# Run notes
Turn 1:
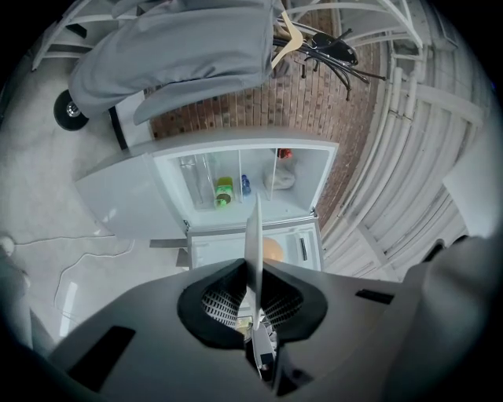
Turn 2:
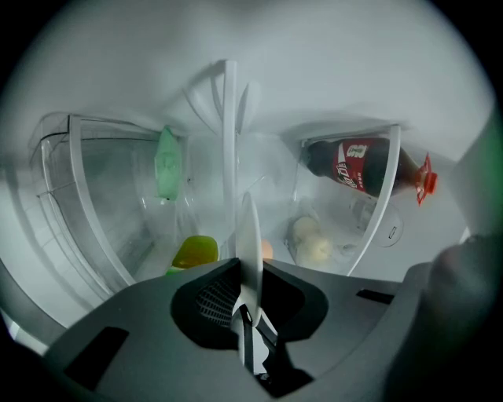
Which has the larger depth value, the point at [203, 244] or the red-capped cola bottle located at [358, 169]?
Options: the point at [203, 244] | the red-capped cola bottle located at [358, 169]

the point at [203, 244]

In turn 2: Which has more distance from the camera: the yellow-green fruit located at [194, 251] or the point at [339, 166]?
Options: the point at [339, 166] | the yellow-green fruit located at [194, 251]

the yellow-green fruit located at [194, 251]

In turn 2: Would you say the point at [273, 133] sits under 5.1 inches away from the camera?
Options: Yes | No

No

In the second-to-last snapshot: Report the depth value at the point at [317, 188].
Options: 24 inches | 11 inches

24 inches

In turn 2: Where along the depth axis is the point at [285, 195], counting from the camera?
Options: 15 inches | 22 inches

15 inches

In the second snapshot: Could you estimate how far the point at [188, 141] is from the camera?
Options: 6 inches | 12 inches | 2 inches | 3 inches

12 inches

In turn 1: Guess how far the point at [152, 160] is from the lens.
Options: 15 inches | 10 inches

15 inches

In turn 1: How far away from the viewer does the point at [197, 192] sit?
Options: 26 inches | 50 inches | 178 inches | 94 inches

26 inches

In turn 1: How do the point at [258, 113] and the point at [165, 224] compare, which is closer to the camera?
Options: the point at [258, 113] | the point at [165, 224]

the point at [165, 224]

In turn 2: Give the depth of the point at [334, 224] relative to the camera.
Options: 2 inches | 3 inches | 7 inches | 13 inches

13 inches

